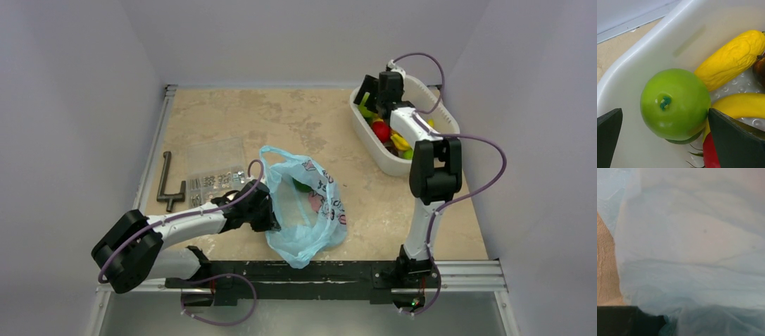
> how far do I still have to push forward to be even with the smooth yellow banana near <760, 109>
2.2 cm
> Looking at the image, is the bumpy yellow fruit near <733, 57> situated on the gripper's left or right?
right
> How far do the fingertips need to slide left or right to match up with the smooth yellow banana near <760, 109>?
11.5 cm right
